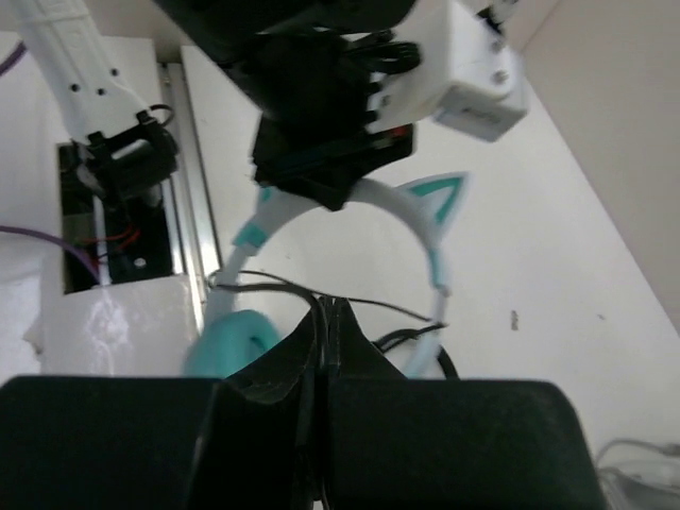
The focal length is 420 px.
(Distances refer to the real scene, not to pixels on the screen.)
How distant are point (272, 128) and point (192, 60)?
49.6 cm

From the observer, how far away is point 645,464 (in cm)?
49.4

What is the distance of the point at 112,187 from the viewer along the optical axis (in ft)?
1.31

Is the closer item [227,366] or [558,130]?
[227,366]

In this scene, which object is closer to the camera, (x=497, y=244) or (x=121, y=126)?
(x=121, y=126)

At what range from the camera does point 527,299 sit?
0.63m

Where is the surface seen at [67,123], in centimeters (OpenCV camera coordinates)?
(-25.4, -11.6, 37.2)

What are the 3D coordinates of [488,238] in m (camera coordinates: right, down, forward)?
(0.218, -0.021, 0.656)

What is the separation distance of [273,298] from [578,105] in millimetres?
684

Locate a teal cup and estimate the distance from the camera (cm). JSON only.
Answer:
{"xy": [228, 345], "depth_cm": 28.1}

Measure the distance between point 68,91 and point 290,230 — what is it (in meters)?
0.29

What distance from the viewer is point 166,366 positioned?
442 millimetres

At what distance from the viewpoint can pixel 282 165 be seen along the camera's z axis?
0.25m

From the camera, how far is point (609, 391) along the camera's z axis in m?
0.59

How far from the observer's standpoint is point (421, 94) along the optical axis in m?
0.19

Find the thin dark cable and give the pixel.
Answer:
[268,286]

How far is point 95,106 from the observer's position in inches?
14.22

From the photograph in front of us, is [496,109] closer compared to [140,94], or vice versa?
[496,109]

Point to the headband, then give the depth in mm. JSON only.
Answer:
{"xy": [425, 223], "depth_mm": 275}

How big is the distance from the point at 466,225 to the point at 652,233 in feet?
1.08
